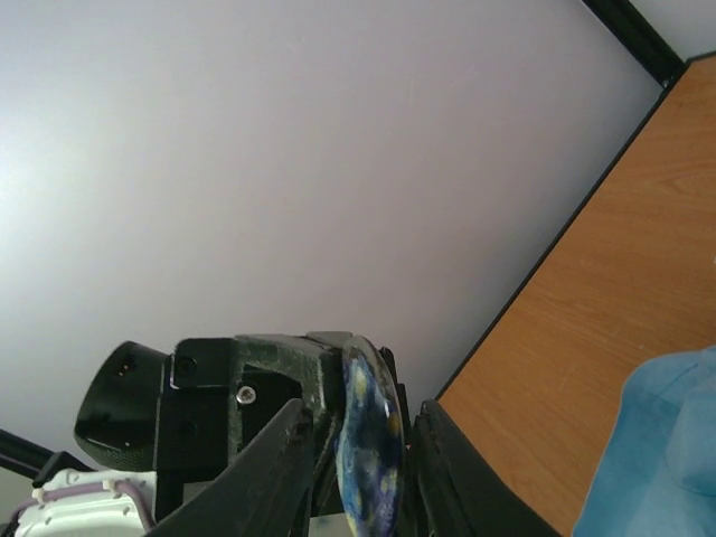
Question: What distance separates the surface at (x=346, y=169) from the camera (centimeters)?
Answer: 63.0

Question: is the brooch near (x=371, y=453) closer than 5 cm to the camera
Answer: No.

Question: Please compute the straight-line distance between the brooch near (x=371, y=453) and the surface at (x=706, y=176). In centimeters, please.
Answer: 56.3

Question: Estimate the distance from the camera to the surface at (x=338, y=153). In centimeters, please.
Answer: 62.3

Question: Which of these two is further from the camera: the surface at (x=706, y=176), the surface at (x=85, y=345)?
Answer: surface at (x=85, y=345)

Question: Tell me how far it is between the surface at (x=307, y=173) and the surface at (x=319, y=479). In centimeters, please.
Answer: 53.0

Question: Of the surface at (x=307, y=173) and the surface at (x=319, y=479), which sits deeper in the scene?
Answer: surface at (x=307, y=173)

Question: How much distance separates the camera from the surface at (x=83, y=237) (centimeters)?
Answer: 58.7

